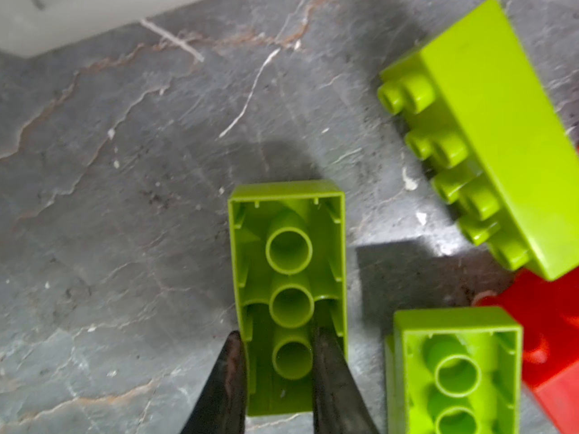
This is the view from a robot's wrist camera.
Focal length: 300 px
> After a quarter turn clockwise of the image, which of the green lego @ (463, 88) or the green brick @ (451, 350) lies closer to the left edge?
The green brick
> Which way should the green brick @ (451, 350) slide to get closer to the centre of the photo, left or right?
Left
> If a banner gradually covered the image from the top down, which of the green brick @ (451, 350) or the green lego @ (463, 88) would be hidden first?
The green lego
> Should the camera swing right or left to carry the green lego @ (463, 88) away from the centre of the view?
Left
